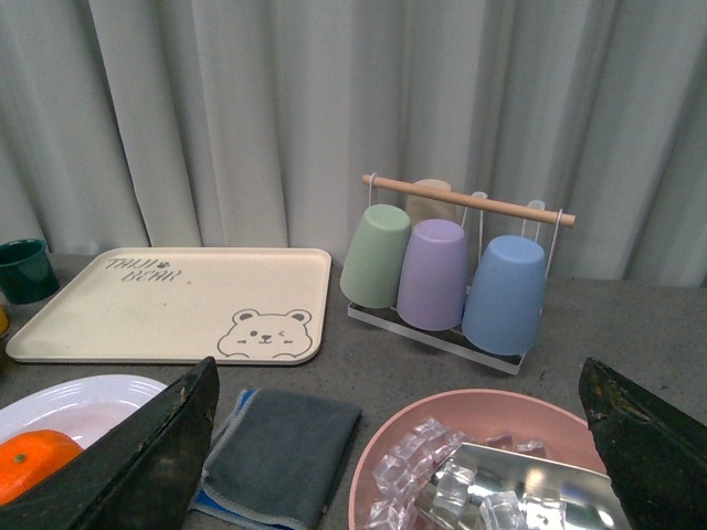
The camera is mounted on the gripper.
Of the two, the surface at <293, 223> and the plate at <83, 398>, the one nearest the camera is the plate at <83, 398>.
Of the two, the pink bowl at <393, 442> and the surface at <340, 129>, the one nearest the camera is the pink bowl at <393, 442>.
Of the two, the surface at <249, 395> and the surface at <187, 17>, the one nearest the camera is the surface at <249, 395>.
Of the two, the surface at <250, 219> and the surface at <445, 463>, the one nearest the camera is the surface at <445, 463>.
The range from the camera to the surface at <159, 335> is 560 millimetres.
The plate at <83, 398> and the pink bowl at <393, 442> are 318 millimetres apart.
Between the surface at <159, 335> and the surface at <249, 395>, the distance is 187 millimetres.
